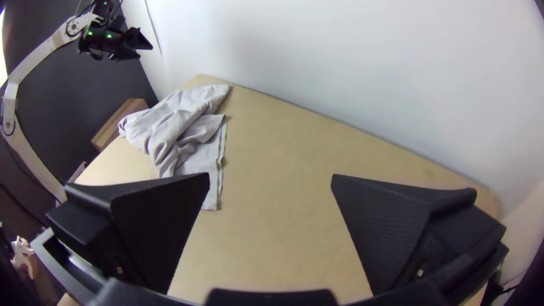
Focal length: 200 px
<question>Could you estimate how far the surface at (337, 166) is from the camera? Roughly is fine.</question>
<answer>41 cm.</answer>
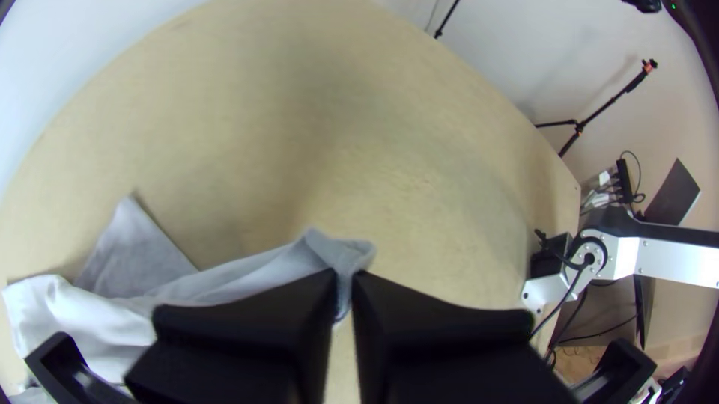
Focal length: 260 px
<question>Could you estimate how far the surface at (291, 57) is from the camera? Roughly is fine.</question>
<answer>29 cm.</answer>
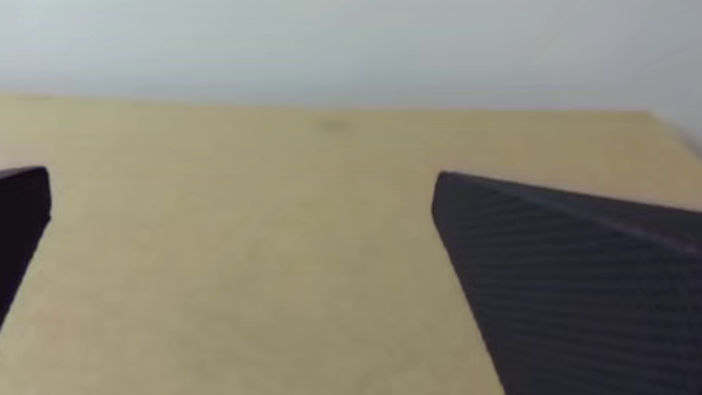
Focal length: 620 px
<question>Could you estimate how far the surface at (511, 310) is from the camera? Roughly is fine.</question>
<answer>9 cm.</answer>
